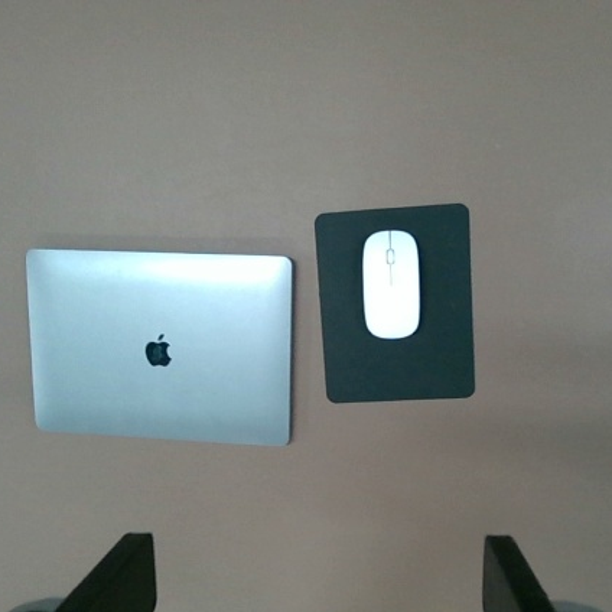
Estimate depth: the mouse. [cm] Answer in a sentence.

The mouse is at a depth of 57.8 centimeters.

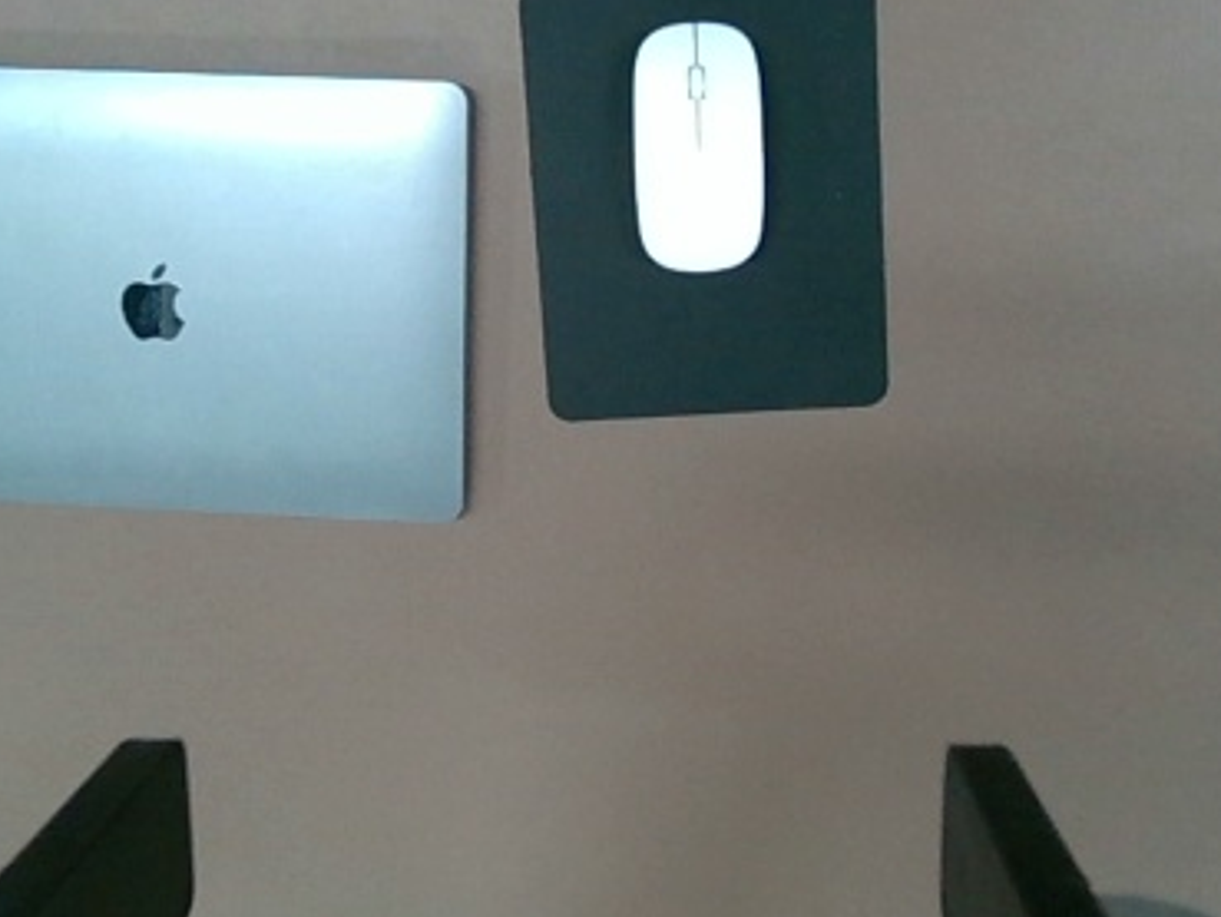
Estimate depth: the mouse. [cm] Answer in a sentence.

The mouse is at a depth of 57.5 centimeters.

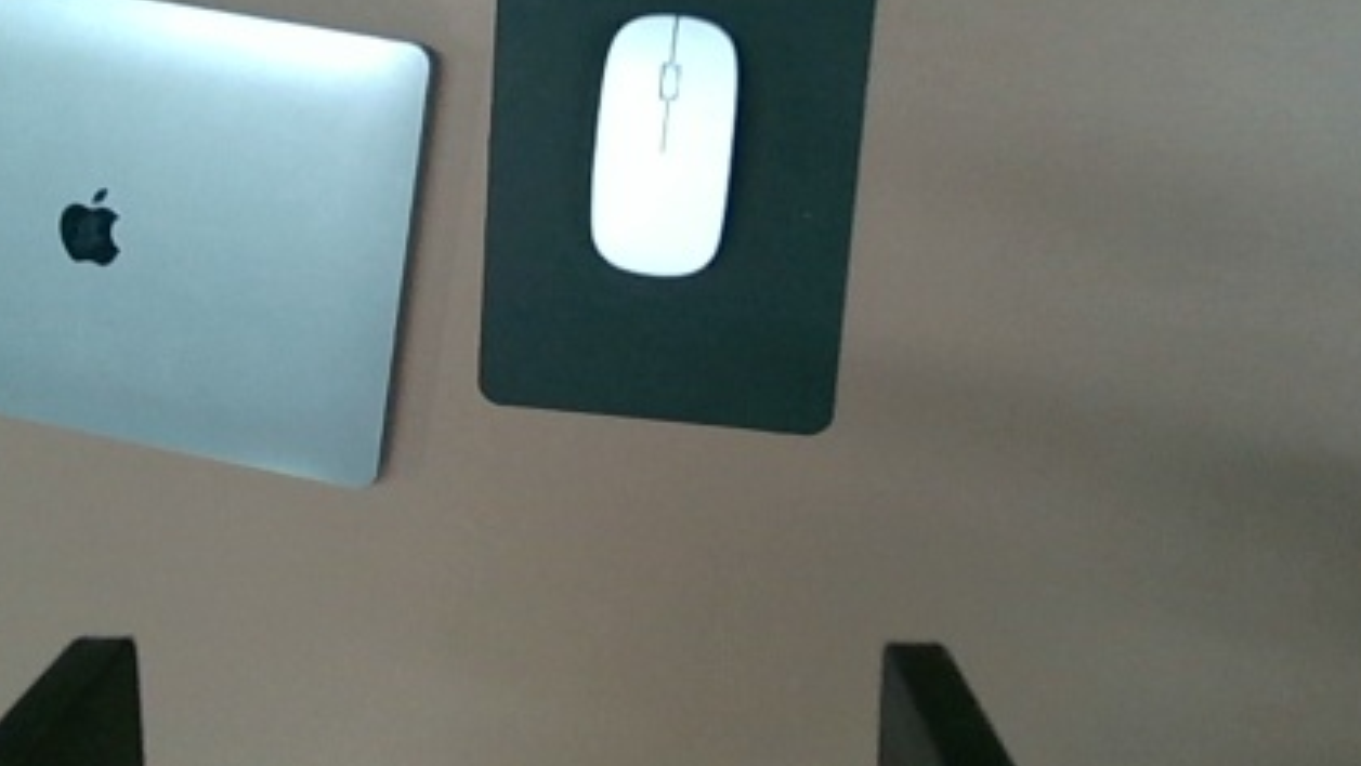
Estimate depth: the mouse. [cm] Answer in a sentence.

The mouse is at a depth of 53.3 centimeters.

